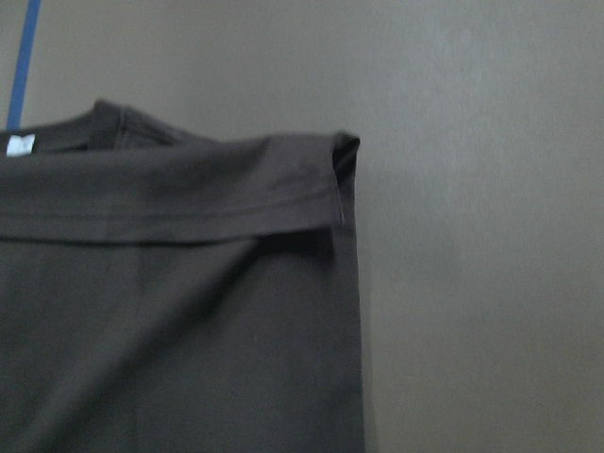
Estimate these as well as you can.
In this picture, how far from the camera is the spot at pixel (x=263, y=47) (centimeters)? 26.9 cm
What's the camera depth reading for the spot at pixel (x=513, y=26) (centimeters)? 24.5 cm
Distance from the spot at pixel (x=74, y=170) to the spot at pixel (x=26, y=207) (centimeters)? 3.7 cm
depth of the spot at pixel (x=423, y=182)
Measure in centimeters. 23.1 cm
